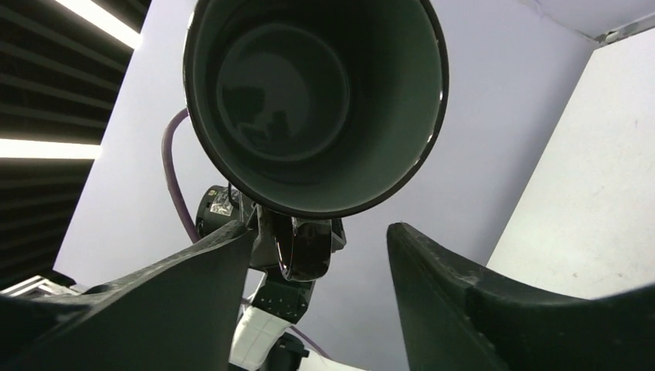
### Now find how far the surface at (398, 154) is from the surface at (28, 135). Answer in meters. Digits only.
2.683

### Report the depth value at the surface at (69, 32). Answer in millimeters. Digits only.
1944

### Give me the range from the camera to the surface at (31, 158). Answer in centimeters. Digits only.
214.9

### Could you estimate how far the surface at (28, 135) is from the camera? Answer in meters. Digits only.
2.038

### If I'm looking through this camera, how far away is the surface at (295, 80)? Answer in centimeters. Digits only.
15.3

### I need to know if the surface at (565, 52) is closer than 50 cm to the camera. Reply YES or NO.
NO

